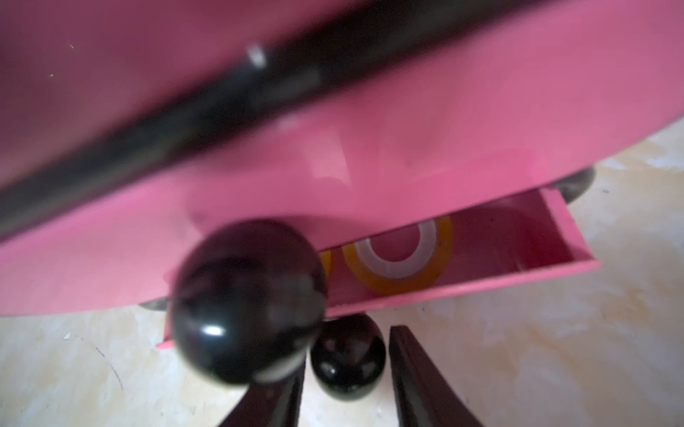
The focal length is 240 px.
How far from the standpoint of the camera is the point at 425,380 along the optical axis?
0.07 m

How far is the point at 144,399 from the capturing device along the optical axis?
0.16 metres

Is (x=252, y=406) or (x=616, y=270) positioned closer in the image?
(x=252, y=406)

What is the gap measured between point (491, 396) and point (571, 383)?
0.103ft

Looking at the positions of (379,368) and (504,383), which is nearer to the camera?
(379,368)

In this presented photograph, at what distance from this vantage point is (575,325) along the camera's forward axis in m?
0.10

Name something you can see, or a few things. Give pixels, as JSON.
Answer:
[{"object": "tape", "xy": [398, 276]}]

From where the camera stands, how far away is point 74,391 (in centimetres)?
18.1

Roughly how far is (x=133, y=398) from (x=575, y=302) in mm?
266

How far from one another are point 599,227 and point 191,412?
24.4 centimetres

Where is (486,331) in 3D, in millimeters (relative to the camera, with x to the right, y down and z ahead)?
(68, 53, 113)

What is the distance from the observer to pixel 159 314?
0.599 ft

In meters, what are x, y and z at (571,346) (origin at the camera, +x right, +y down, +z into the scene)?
(0.098, 0.055, 0.103)

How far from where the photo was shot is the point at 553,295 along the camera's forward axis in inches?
4.33

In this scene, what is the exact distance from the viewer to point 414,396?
0.07 m

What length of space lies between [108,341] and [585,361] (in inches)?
11.87

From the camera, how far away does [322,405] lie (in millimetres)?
126

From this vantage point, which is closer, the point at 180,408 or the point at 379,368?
the point at 379,368
